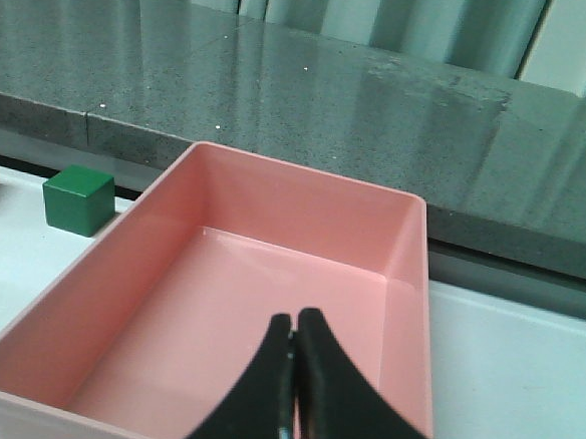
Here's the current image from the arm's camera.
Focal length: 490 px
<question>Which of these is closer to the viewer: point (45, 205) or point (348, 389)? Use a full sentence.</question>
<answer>When point (45, 205) and point (348, 389) are compared by distance to the camera, the closer is point (348, 389).</answer>
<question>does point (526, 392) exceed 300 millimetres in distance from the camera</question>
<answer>Yep</answer>
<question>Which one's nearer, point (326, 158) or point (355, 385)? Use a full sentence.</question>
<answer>Out of point (326, 158) and point (355, 385), closest to the camera is point (355, 385).</answer>
